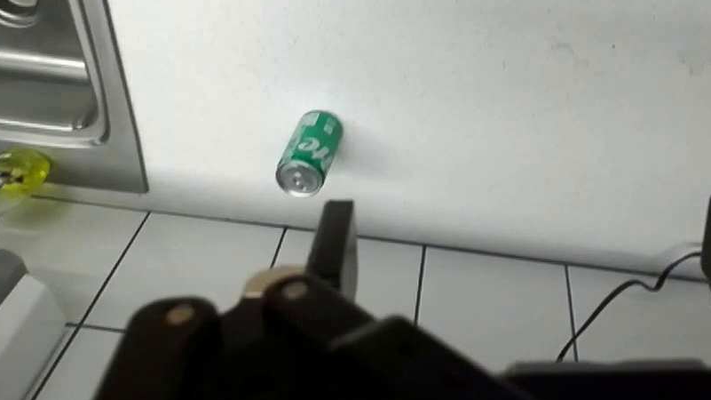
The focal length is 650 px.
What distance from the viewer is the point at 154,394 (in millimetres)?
93

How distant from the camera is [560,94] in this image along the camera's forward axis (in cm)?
73.4

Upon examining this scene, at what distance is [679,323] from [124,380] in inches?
35.45

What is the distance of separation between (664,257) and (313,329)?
2.921 ft

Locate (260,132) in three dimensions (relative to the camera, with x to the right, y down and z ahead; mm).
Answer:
(-122, -88, 850)

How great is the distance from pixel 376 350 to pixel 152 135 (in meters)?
0.844

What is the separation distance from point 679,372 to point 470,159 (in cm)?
74.1

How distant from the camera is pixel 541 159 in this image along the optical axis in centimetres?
80.2

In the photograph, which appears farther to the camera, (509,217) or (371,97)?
(509,217)

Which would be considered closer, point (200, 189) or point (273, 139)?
point (273, 139)

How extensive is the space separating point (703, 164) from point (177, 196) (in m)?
0.707

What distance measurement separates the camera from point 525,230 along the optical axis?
887mm

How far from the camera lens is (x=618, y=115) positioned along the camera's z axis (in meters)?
0.739

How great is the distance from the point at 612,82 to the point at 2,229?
2.728 ft

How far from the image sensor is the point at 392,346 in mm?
93

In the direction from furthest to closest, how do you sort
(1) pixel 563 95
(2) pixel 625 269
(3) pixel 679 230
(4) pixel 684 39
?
(2) pixel 625 269
(3) pixel 679 230
(1) pixel 563 95
(4) pixel 684 39

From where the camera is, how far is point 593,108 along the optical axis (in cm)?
73.9

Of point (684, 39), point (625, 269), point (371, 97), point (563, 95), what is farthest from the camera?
point (625, 269)

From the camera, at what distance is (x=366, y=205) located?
35.65 inches

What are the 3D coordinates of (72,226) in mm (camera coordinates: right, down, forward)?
(-396, 35, 955)

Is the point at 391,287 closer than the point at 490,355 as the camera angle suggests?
No

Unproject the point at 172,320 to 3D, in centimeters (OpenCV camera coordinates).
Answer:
(-2.9, 1.9, 11.0)

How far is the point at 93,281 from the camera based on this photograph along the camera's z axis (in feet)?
2.896
